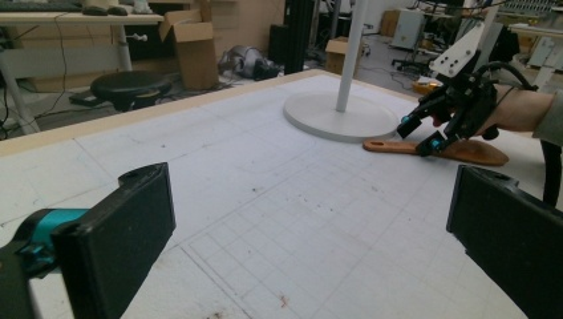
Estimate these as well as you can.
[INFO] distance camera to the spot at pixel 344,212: 0.31 metres
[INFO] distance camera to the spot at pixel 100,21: 1.28 metres
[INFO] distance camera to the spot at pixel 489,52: 3.05 metres
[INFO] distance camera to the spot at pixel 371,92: 0.70 metres
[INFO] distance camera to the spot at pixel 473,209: 0.08 metres
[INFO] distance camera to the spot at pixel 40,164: 0.34 metres
